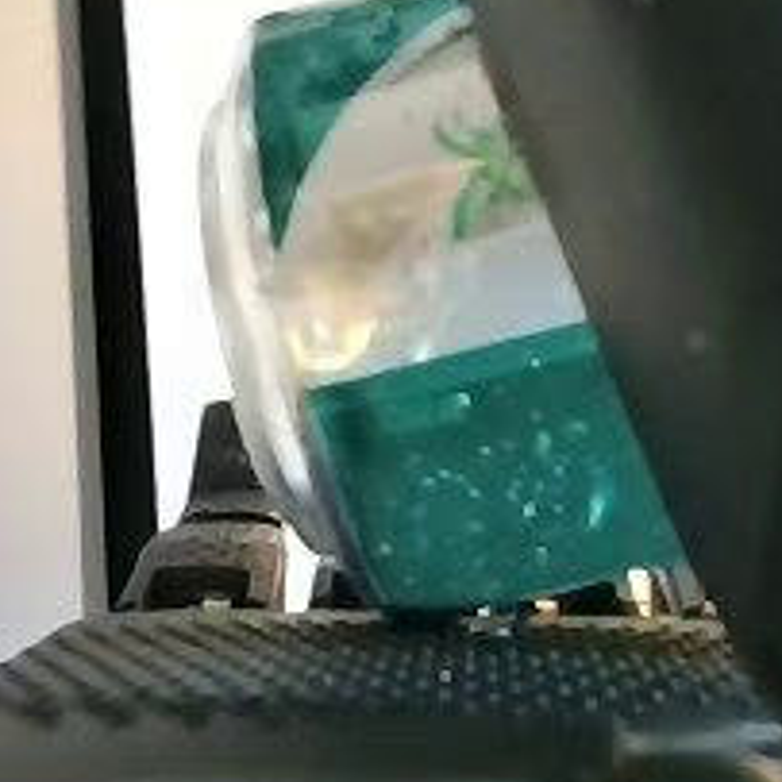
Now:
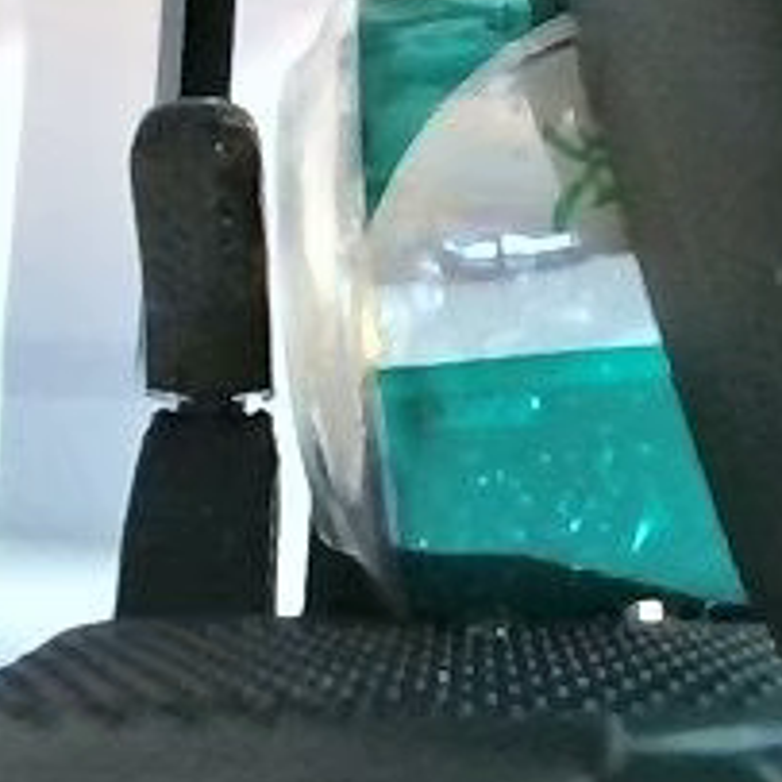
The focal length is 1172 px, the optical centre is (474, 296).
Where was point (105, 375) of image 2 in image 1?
hidden
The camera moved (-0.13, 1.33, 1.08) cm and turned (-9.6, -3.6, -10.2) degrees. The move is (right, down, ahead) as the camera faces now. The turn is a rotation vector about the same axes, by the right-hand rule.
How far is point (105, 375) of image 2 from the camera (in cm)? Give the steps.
Match in image 1: hidden, so can't triangulate
Estimated depth ≈ 30.3 cm
